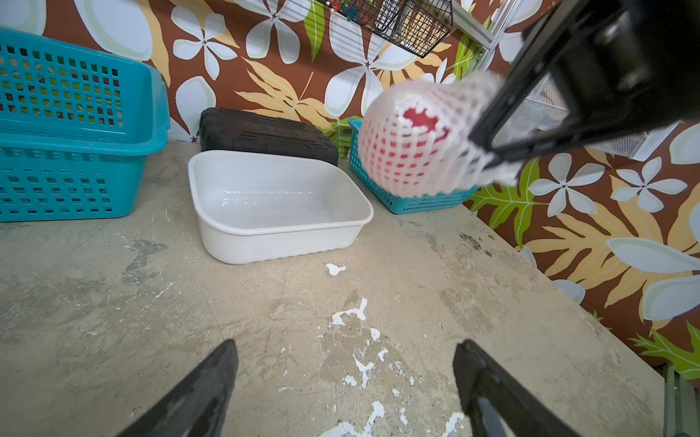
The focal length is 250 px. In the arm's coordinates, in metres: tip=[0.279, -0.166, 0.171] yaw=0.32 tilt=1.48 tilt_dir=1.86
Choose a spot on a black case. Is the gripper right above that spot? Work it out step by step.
Black case: pixel (232, 129)
Spot straight below the gripper: below the image
Gap right in the image ~ -0.176 m
Gap up in the image ~ 0.358 m
Image right, in the arm's axes = (cos(yaw), sin(yaw)) = (cos(0.32), sin(0.32)) = (0.949, 0.315)
Image up, in the arm's axes = (-sin(yaw), cos(yaw)) = (-0.315, 0.949)
Move = gap right * image right + gap up * image up = -0.176 * (0.949, 0.315) + 0.358 * (-0.315, 0.949) = (-0.280, 0.284) m
Target = tip + move = (0.279, -0.166) + (-0.280, 0.284) = (-0.001, 0.118) m
Length of the move = sqrt((-0.280)**2 + 0.284**2) = 0.399 m
Lined up (within 0.02 m)? 0.399 >= 0.02, so no
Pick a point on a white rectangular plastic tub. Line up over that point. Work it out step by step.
White rectangular plastic tub: pixel (275, 207)
Spot straight below the gripper: below the image
Gap right in the image ~ -0.073 m
Gap up in the image ~ 0.293 m
Image right, in the arm's axes = (cos(yaw), sin(yaw)) = (cos(0.32), sin(0.32)) = (0.949, 0.315)
Image up, in the arm's axes = (-sin(yaw), cos(yaw)) = (-0.315, 0.949)
Move = gap right * image right + gap up * image up = -0.073 * (0.949, 0.315) + 0.293 * (-0.315, 0.949) = (-0.162, 0.255) m
Target = tip + move = (0.279, -0.166) + (-0.162, 0.255) = (0.117, 0.089) m
Length of the move = sqrt((-0.162)**2 + 0.255**2) = 0.302 m
Lined up already (within 0.02 m)? 0.302 >= 0.02, so no
